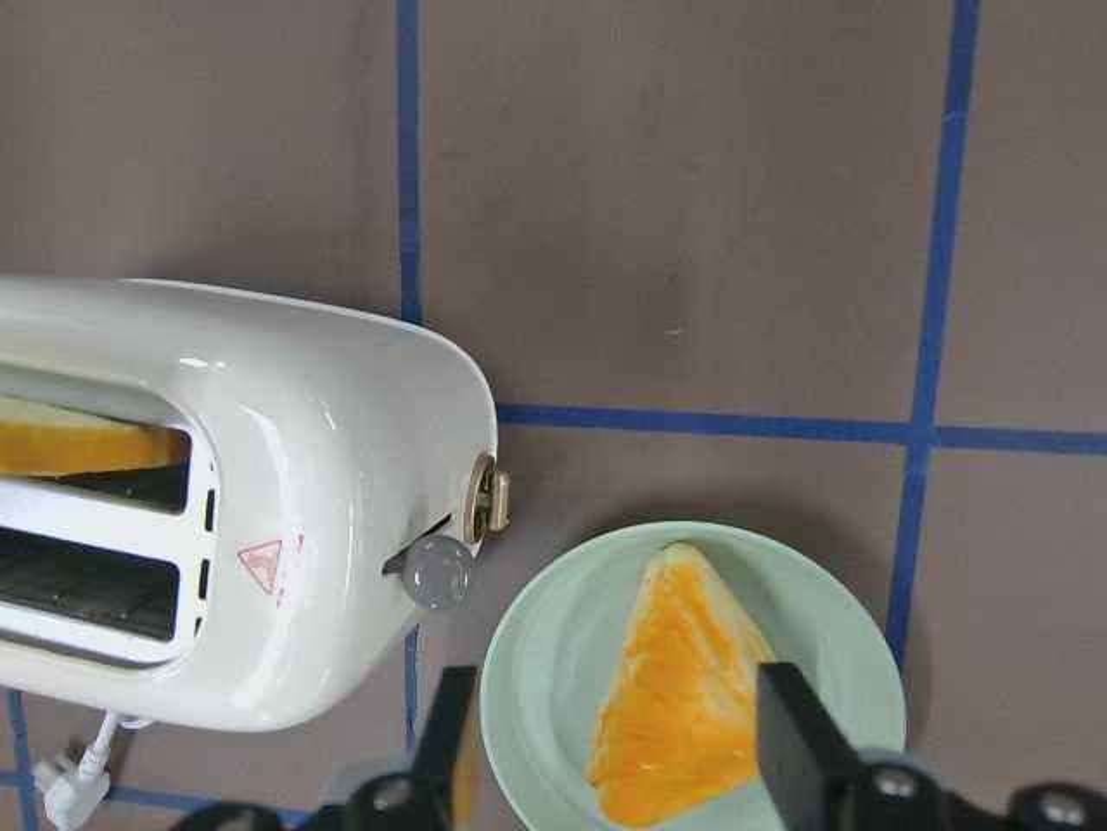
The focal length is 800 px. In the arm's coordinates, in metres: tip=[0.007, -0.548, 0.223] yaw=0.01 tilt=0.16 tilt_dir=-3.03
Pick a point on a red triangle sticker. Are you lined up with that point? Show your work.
Red triangle sticker: pixel (260, 558)
Where the gripper would land: (659, 474)
Offset right in the picture ≈ -0.111 m
Offset up in the picture ≈ 0.008 m, ignoring height (the point only appears below the landing spot because of the viewpoint)
Picture right, in the arm's axes = (cos(yaw), sin(yaw)) = (cos(0.01), sin(0.01)) = (1.000, 0.010)
Picture up, in the arm's axes = (-sin(yaw), cos(yaw)) = (-0.010, 1.000)
Move = offset right × picture right + offset up × picture up = -0.111 × (1.000, 0.010) + 0.008 × (-0.010, 1.000) = (-0.111, 0.007) m
Goal = tip + move = (0.007, -0.548) + (-0.111, 0.007) = (-0.104, -0.541) m
Length of the move = √((-0.111)² + 0.007²) = 0.111 m
Lined up (within 0.02 m)? 0.111 ≥ 0.02, so no
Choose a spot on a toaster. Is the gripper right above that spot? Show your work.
Toaster: pixel (220, 589)
Where the gripper would land: (659, 474)
Offset right in the picture ≈ -0.126 m
Offset up in the picture ≈ -0.003 m
Picture right, in the arm's axes = (cos(yaw), sin(yaw)) = (cos(0.01), sin(0.01)) = (1.000, 0.010)
Picture up, in the arm's axes = (-sin(yaw), cos(yaw)) = (-0.010, 1.000)
Move = offset right × picture right + offset up × picture up = -0.126 × (1.000, 0.010) + (-0.003) × (-0.010, 1.000) = (-0.126, -0.004) m
Goal = tip + move = (0.007, -0.548) + (-0.126, -0.004) = (-0.119, -0.552) m
Length of the move = √((-0.126)² + (-0.004)²) = 0.126 m
Lined up (within 0.02 m)? 0.126 ≥ 0.02, so no
